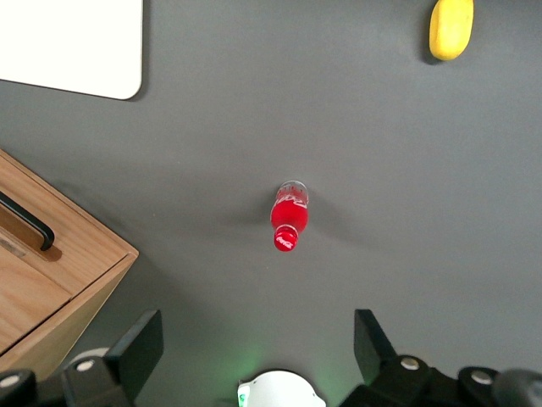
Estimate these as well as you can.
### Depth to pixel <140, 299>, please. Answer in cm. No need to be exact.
It's roughly 65 cm from the lens.

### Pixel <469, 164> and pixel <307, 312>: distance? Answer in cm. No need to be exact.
Looks like 38 cm.

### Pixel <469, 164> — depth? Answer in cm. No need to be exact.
The camera is 51 cm from pixel <469, 164>.

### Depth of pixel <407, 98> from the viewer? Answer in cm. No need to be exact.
Maybe 49 cm.

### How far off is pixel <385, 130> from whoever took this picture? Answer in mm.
It's about 507 mm away.

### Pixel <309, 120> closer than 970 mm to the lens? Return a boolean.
true

